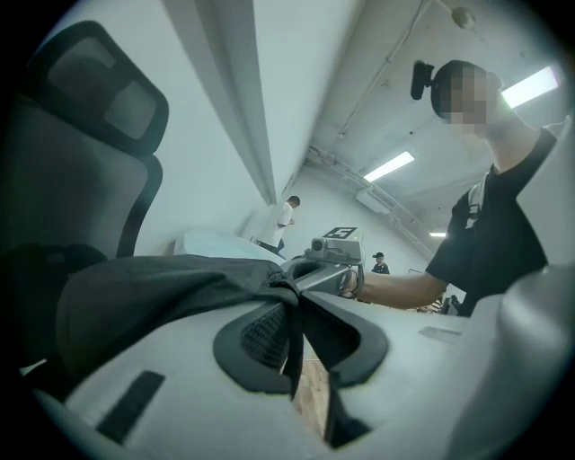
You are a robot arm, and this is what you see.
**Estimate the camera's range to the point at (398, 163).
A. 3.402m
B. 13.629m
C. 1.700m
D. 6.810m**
C

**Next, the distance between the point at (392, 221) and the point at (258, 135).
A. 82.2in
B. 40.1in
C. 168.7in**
C

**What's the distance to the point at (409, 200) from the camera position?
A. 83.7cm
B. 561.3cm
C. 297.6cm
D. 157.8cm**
C

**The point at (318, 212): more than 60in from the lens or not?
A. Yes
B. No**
A

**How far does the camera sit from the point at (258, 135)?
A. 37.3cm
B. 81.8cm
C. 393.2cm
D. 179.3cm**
B

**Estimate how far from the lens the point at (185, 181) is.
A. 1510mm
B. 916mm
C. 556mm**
C

